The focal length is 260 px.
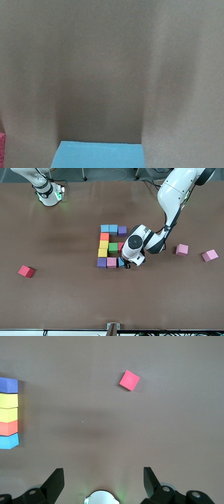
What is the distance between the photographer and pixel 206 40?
6.88 inches

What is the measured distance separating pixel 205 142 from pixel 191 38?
0.246ft

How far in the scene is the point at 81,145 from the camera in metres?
0.183

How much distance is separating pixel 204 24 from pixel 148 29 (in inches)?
1.45

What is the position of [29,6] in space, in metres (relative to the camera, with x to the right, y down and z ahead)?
(-0.056, -0.052, 0.179)

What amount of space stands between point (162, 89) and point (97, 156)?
0.212 ft

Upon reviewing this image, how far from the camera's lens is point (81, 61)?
7.16 inches

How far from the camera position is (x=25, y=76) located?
0.186 metres

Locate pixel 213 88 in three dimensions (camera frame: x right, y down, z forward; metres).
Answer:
(0.071, 0.003, 0.179)

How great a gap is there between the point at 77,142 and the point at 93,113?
0.024m

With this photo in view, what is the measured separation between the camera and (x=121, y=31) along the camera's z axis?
0.177 metres

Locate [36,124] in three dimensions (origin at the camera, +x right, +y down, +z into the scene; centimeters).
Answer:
(-5.6, 3.1, 19.1)

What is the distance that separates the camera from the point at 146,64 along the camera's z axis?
7.07 inches

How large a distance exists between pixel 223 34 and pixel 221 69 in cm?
2.3

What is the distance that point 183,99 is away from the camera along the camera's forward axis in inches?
7.15

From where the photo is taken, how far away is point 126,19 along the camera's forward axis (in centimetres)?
17.6

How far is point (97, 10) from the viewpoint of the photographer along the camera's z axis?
0.176m
